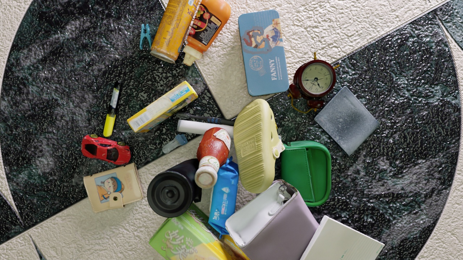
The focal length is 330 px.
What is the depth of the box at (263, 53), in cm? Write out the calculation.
Endpoints: (257, 11), (269, 94)
Real size ≈ 17.3 cm
Apparent size = √((269 - 257)² + (94 - 11)²) = 84 px
Depth = focal length × real size / apparent size = 330 × 17.3 / 84 = 68.0 cm
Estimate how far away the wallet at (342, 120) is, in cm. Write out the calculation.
Endpoints: (329, 101), (365, 139)
Real size ≈ 11.0 cm
Apparent size = √((365 - 329)² + (139 - 101)²) = 52 px
Depth = focal length × real size / apparent size = 330 × 11.0 / 52 = 69.8 cm
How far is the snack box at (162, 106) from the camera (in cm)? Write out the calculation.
Endpoints: (132, 129), (193, 88)
Real size ≈ 15.0 cm
Apparent size = √((193 - 132)² + (129 - 88)²) = 73 px
Depth = focal length × real size / apparent size = 330 × 15.0 / 73 = 67.8 cm
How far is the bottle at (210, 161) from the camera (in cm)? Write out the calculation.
Endpoints: (223, 128), (198, 186)
Real size ≈ 11.3 cm
Apparent size = √((223 - 198)² + (186 - 128)²) = 63 px
Depth = focal length × real size / apparent size = 330 × 11.3 / 63 = 59.2 cm
